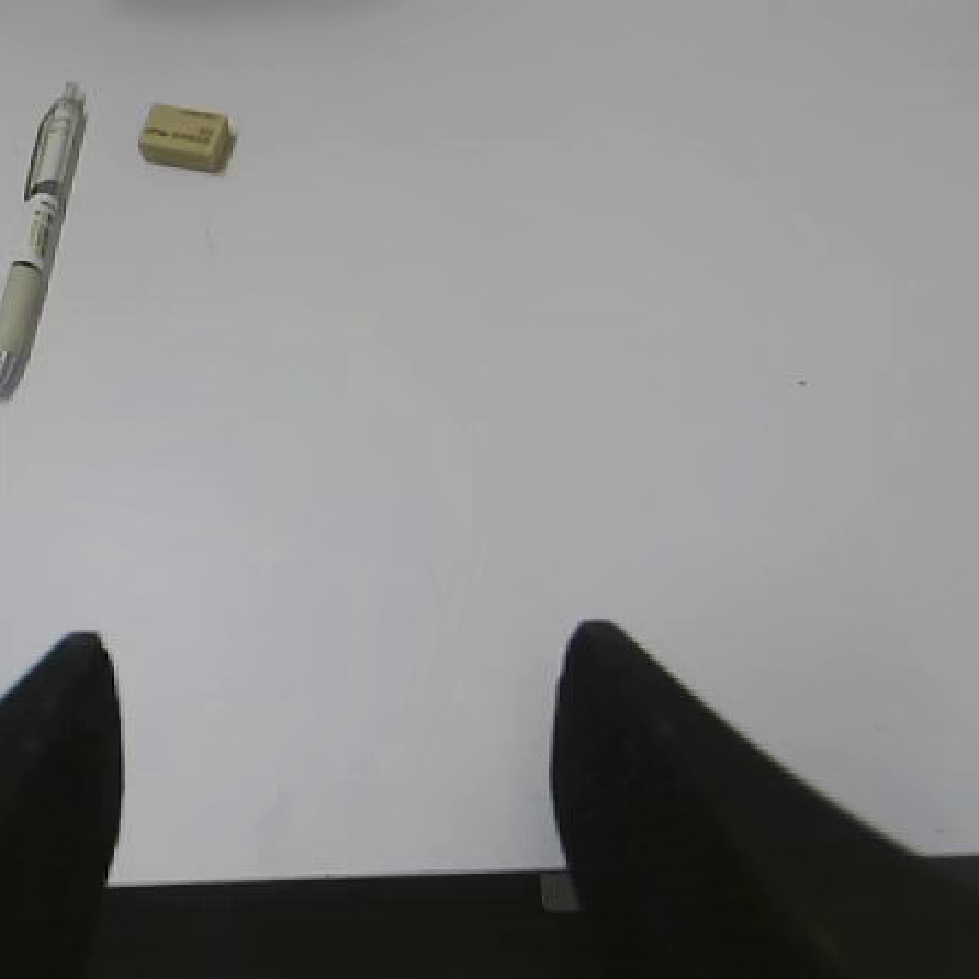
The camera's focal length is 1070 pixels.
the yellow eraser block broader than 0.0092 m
Yep
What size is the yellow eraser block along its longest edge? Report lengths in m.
0.034 m.
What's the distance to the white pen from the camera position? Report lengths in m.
Close to 0.431 m.
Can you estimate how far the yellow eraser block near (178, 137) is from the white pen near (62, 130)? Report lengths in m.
I get 0.051 m.
